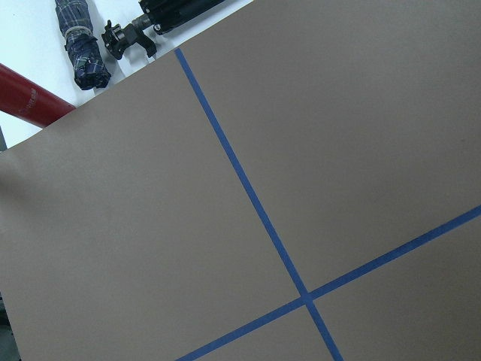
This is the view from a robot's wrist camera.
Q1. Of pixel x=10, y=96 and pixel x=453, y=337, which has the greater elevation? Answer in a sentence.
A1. The one that's higher is pixel x=10, y=96.

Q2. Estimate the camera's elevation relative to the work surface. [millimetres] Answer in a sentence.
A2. The lens's height over the work surface is 453 millimetres.

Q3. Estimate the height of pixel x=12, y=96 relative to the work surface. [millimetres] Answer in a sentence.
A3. Relative to the work surface, the height of pixel x=12, y=96 is 44 millimetres.

